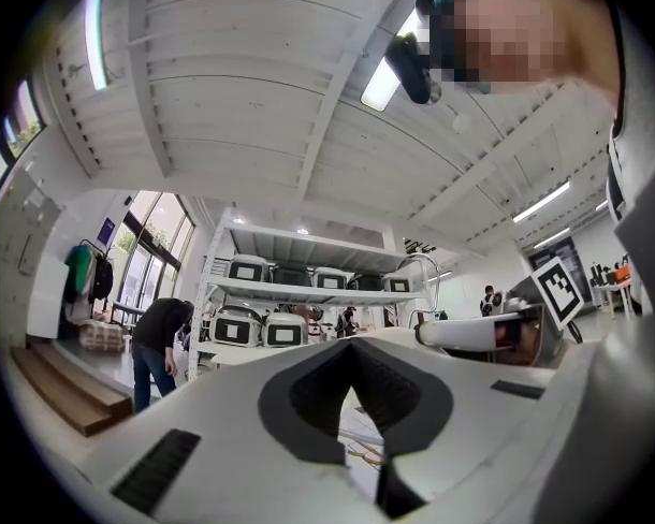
The distance of the surface at <488, 277> from the surface at <333, 177> is about 16.6 ft.
The surface at <340, 188> and the surface at <315, 122> sit about 3.2 ft from each other.
Comparing how far the surface at <471, 282> and the surface at <370, 224> are from the camera, the farther is the surface at <471, 282>.
How much farther the surface at <333, 177> is than the surface at <315, 122> from the camera: 2.4 ft.
